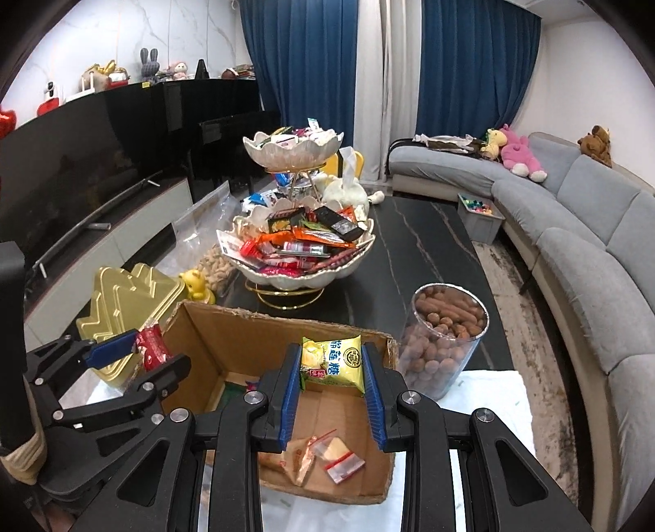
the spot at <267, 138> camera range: 0.42 meters
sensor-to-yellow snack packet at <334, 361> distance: 0.11 meters
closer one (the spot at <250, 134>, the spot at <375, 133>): The spot at <250, 134>
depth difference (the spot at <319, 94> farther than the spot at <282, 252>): 1.48 meters
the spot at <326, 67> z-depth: 1.68 meters
